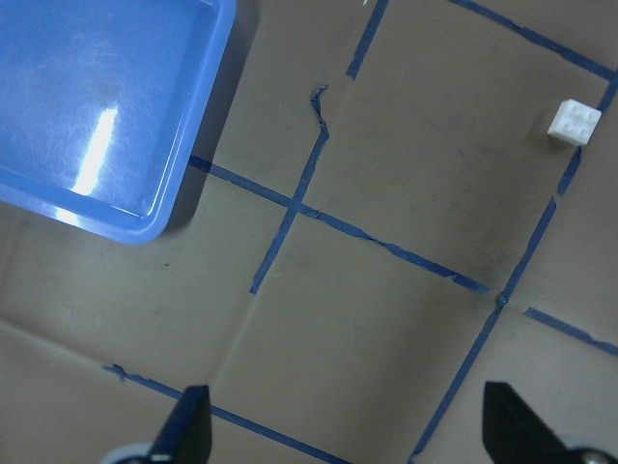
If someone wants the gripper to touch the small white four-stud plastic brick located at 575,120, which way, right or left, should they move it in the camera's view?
right

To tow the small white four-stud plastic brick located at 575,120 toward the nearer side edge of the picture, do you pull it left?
no

